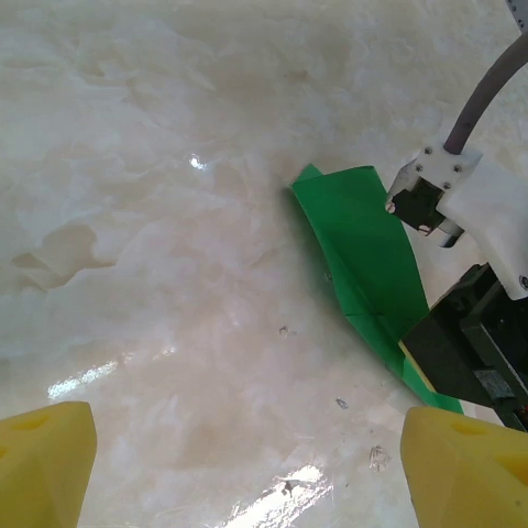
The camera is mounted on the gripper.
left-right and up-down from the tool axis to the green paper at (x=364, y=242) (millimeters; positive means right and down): 71, 31
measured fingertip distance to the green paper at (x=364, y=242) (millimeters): 194
